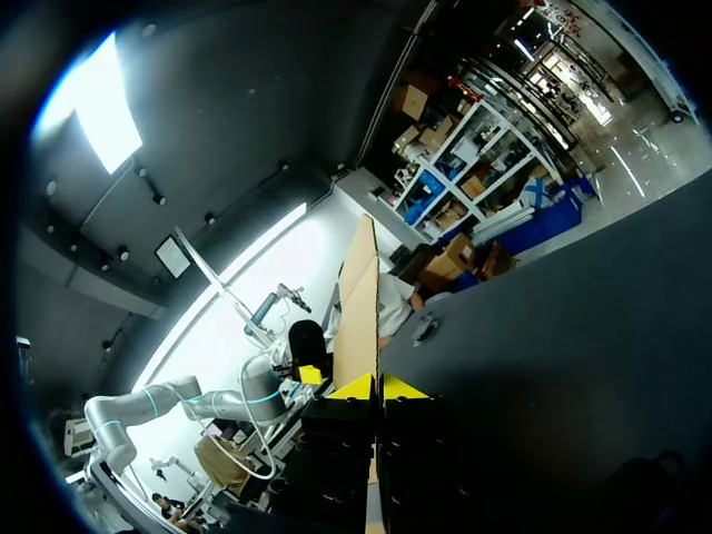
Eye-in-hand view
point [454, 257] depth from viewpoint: 1.96 m.
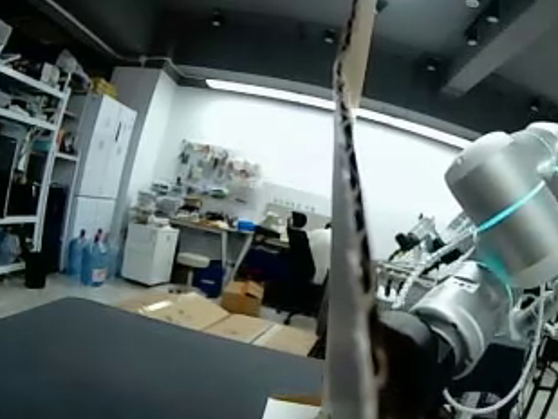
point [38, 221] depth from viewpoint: 3.14 m.
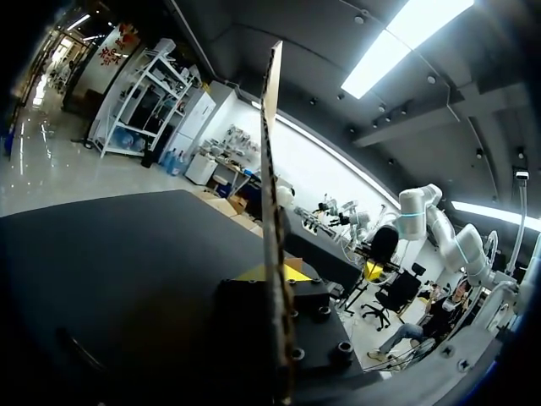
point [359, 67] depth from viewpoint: 1.31 m.
